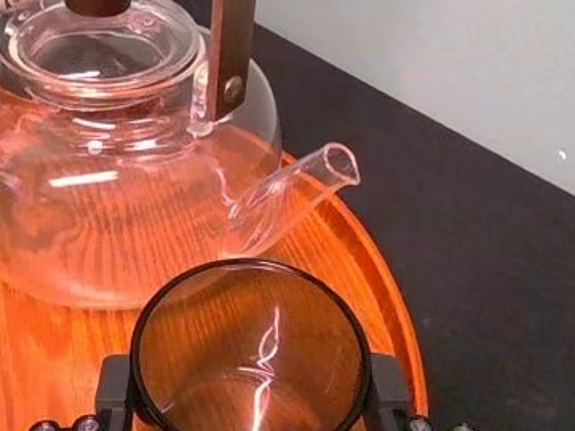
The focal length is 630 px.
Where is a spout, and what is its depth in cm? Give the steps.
Location: (289, 193)
Endpoints: (270, 175), (302, 220)
Apparent size = sqrt((302 - 270)^2 + (220 - 175)^2) = 55 px
Real size ≈ 2.0 cm
Distance from the camera = focal length * real size / apparent size = 630 * 2.0 / 55 = 22.9 cm
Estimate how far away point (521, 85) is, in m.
0.347
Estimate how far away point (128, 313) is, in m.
0.256
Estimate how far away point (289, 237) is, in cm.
29.5
